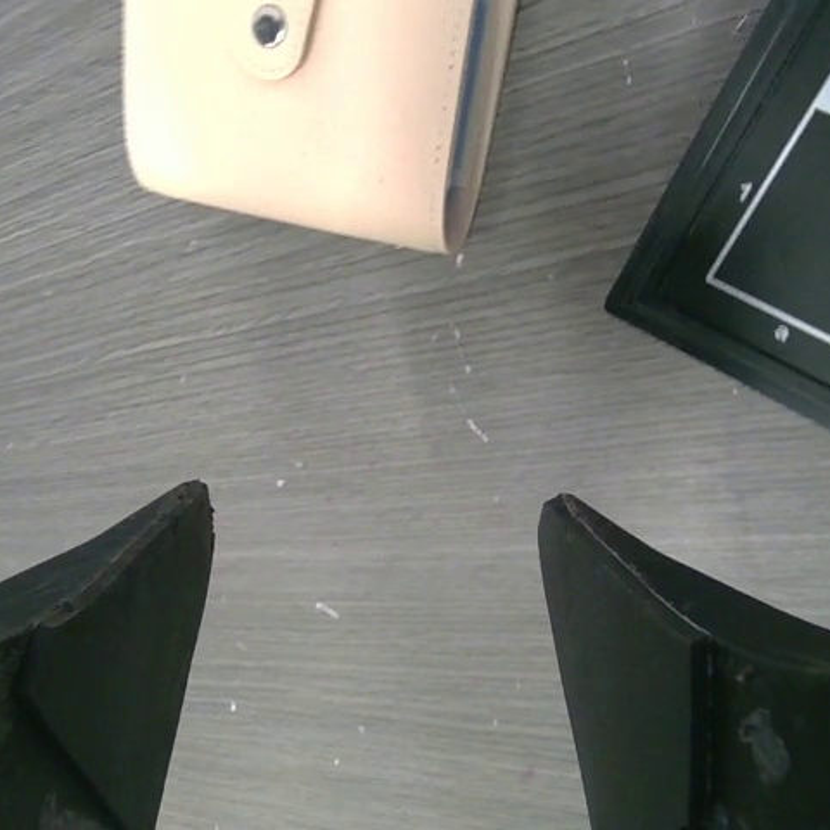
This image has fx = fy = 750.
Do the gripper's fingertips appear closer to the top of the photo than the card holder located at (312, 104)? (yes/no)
no
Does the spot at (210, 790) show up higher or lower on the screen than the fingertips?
lower
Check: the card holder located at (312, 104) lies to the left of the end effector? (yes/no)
yes
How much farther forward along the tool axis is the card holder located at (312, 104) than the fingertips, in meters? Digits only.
0.105
